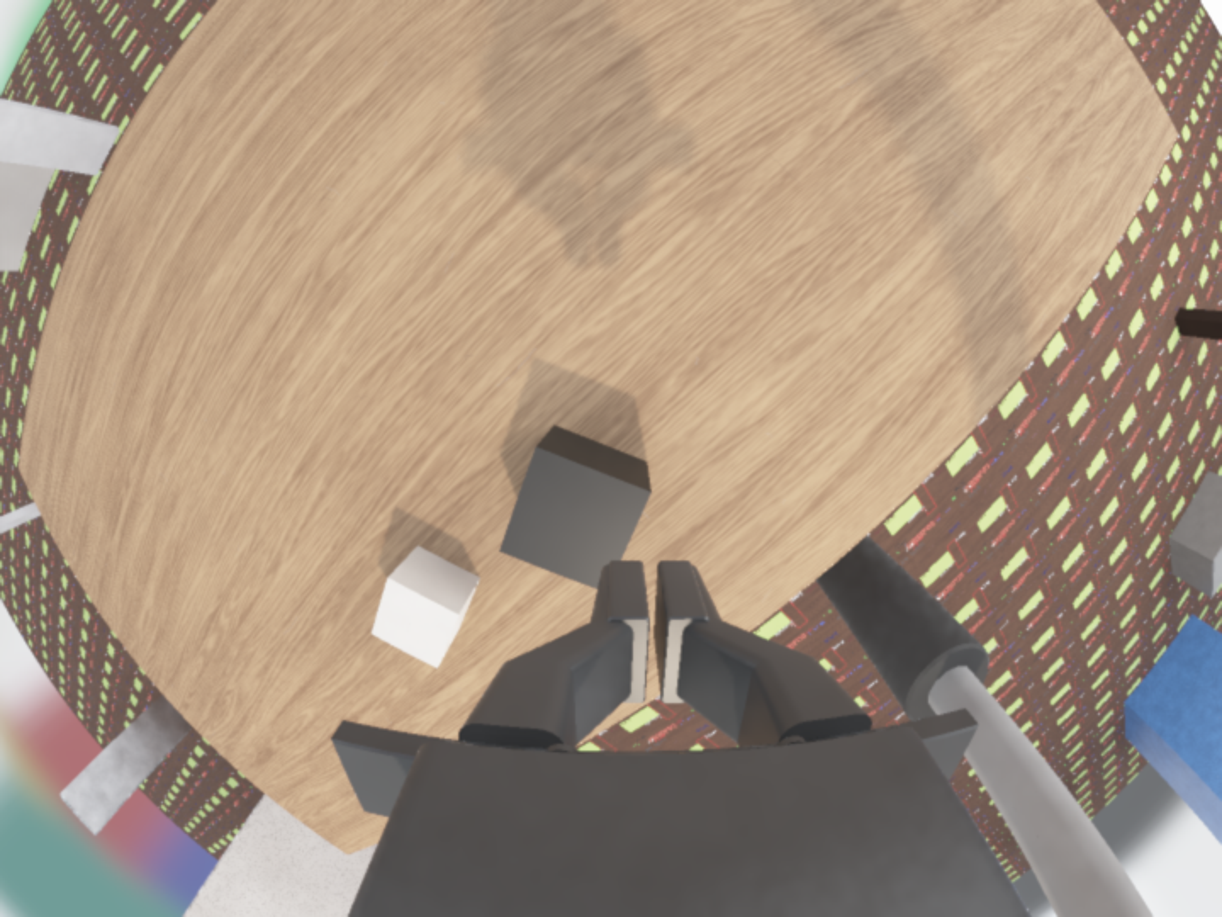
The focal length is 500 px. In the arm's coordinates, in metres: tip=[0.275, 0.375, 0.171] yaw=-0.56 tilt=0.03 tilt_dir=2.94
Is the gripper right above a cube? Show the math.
Cube: pixel (576, 506)
Where the gripper would land: (638, 454)
Gap right in the picture ≈ -0.032 m
Gap up in the picture ≈ -0.013 m
Picture right, in the arm's axes = (cos(yaw), sin(yaw)) = (cos(-0.56), sin(-0.56)) = (0.847, -0.531)
Picture up, in the arm's axes = (-sin(yaw), cos(yaw)) = (0.531, 0.847)
Move = gap right × picture right + gap up × picture up = -0.032 × (0.847, -0.531) + (-0.013) × (0.531, 0.847) = (-0.034, 0.006) m
New position = tip + move = (0.275, 0.375) + (-0.034, 0.006) = (0.241, 0.381) m
Length of the move = √((-0.034)² + 0.006²) = 0.035 m
Lined up (within 0.02 m)? 0.035 ≥ 0.02, so no
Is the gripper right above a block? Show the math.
Block: pixel (425, 605)
Where the gripper would land: (638, 454)
Gap right in the picture ≈ -0.128 m
Gap up in the picture ≈ -0.086 m
Picture right, in the arm's axes = (cos(yaw), sin(yaw)) = (cos(-0.56), sin(-0.56)) = (0.847, -0.531)
Picture up, in the arm's axes = (-sin(yaw), cos(yaw)) = (0.531, 0.847)
Move = gap right × picture right + gap up × picture up = -0.128 × (0.847, -0.531) + (-0.086) × (0.531, 0.847) = (-0.154, -0.005) m
New position = tip + move = (0.275, 0.375) + (-0.154, -0.005) = (0.121, 0.370) m
Length of the move = √((-0.154)² + (-0.005)²) = 0.154 m
Lined up (within 0.02 m)? 0.154 ≥ 0.02, so no
